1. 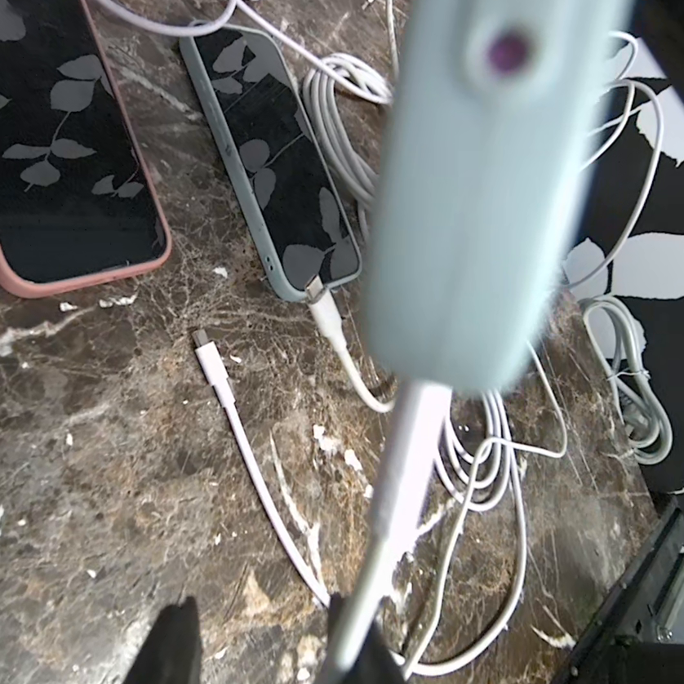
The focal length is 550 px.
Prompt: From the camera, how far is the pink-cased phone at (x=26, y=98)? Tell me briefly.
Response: That's 210 mm.

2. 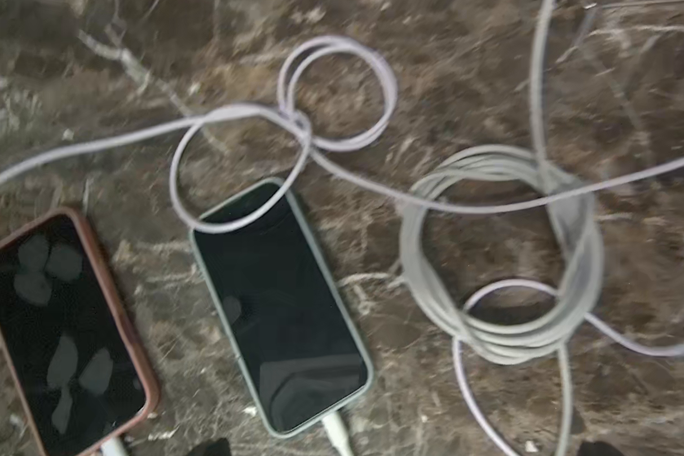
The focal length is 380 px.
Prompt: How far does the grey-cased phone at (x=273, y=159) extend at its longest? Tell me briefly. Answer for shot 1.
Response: Looks like 146 mm.

